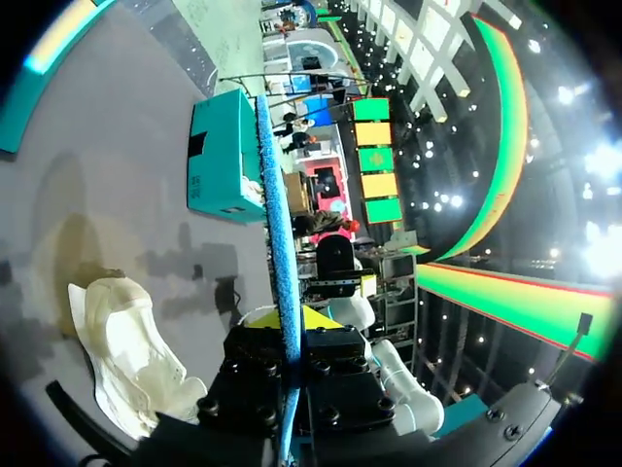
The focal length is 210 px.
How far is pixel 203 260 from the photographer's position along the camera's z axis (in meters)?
0.454

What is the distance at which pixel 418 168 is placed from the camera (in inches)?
241.14

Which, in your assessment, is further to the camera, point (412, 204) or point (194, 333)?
point (412, 204)

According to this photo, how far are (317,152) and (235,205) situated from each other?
22.130ft

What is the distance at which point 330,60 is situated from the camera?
4526mm

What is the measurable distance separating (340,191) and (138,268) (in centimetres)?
673.8

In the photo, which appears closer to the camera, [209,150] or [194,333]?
[194,333]

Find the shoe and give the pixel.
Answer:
(126, 350)

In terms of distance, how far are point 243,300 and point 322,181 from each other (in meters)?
6.280

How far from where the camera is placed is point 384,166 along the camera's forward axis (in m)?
6.812

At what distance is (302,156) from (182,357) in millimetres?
6977

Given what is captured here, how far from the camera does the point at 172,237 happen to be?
348mm

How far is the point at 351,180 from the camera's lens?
6838 mm

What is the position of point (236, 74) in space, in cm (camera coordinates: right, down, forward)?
(-120.8, -283.2, 272.5)

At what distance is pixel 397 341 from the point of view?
215.7cm

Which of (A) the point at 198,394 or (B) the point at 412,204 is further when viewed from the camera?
(B) the point at 412,204

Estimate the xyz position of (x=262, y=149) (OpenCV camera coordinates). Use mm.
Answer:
(-17, -35, 79)

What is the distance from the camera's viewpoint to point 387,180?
22.380 feet

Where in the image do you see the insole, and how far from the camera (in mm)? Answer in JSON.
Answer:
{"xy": [275, 234], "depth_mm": 72}
